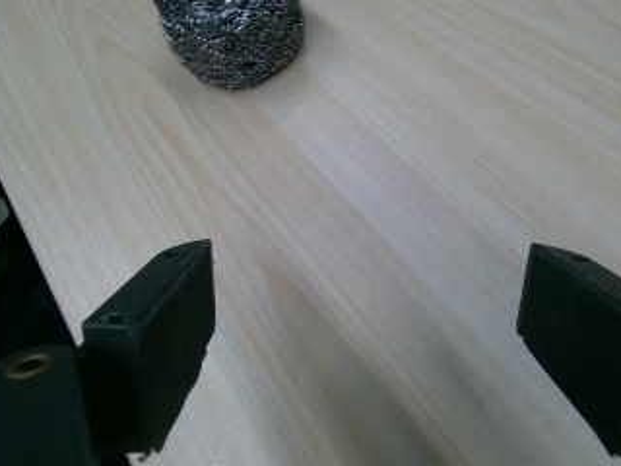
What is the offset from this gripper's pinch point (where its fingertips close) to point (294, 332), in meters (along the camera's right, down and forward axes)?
(-0.018, 0.027, 0.029)

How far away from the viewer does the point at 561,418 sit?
12.1cm

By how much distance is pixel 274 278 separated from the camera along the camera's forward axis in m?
0.150

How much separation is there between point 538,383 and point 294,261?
87mm

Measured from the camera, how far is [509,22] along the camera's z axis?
0.612 feet

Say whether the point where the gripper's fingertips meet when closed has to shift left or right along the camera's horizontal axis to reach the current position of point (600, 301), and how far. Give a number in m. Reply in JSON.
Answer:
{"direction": "right", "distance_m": 0.038}

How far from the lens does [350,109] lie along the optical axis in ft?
0.581

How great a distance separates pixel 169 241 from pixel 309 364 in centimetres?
7.0

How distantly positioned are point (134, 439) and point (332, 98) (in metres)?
0.150

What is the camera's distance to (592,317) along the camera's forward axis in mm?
73

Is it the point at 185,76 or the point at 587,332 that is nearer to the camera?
the point at 587,332

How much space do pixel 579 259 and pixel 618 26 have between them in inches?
6.16

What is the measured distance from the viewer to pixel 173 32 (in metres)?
0.169

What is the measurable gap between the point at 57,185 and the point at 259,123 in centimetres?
8.8

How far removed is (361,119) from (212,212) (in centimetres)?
7.2

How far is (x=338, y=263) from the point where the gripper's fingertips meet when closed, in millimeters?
38

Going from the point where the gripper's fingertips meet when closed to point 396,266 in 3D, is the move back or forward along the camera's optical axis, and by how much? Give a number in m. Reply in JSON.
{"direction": "forward", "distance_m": 0.034}

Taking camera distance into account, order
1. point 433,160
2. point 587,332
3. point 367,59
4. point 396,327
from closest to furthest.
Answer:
point 587,332 < point 396,327 < point 433,160 < point 367,59

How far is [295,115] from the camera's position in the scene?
0.179 meters

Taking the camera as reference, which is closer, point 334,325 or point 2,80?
point 334,325

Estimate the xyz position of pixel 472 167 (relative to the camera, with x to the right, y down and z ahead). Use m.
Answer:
(0.062, -0.025, 0.158)

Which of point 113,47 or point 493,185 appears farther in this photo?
point 113,47

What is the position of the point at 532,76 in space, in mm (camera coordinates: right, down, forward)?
(93, -66, 173)

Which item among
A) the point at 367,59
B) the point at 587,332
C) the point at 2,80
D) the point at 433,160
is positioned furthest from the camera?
the point at 2,80

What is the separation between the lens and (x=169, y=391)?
0.074 meters

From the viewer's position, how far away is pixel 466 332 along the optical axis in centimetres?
13.4

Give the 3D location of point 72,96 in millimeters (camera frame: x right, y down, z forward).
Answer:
(-111, -64, 201)
